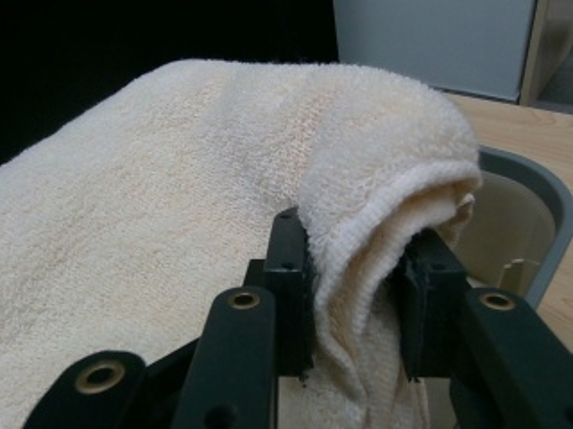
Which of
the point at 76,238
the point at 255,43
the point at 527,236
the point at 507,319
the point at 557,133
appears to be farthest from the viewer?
the point at 255,43

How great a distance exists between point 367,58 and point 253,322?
1493mm

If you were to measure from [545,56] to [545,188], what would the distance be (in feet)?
4.508

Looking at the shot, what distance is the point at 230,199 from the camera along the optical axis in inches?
4.24

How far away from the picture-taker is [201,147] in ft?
0.394

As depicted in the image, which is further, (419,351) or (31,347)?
(31,347)

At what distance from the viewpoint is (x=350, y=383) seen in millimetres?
81

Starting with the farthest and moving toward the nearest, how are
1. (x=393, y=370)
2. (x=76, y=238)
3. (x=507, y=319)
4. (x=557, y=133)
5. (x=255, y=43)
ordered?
(x=255, y=43), (x=557, y=133), (x=76, y=238), (x=393, y=370), (x=507, y=319)

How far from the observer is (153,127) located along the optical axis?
0.135m

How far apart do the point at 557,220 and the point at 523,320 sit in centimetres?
10.5

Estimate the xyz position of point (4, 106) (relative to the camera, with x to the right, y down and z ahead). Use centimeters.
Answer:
(-53.8, -20.8, 77.8)

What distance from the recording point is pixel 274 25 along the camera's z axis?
1.150 metres

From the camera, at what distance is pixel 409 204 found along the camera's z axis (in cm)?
8.1

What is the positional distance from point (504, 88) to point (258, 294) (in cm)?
142.0

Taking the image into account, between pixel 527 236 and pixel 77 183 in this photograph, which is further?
pixel 527 236

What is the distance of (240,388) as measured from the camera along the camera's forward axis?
0.167ft

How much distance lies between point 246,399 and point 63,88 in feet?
3.117

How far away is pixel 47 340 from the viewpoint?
0.325 ft

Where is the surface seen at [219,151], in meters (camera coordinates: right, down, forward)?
(-0.019, -0.019, 0.115)

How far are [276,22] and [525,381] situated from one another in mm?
1248

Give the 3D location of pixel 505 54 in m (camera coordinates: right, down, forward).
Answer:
(0.676, -0.494, 1.146)

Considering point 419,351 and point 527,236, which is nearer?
point 419,351

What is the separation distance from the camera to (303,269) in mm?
76
